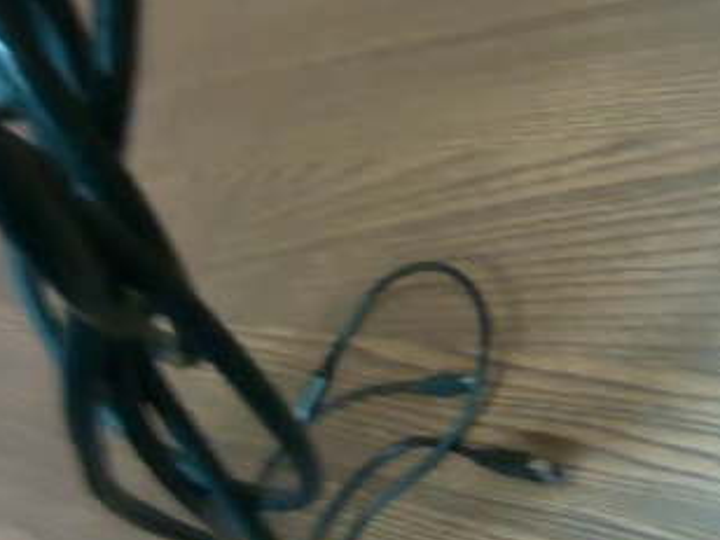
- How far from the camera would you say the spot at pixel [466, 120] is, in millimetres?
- 460 mm.
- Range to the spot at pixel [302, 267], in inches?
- 19.6 in.
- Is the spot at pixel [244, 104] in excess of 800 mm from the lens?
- No.
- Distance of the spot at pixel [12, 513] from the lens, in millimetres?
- 586 mm.
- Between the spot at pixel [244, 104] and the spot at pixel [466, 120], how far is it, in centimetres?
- 22.4 cm.
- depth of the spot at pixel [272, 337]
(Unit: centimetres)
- 48.8 cm.
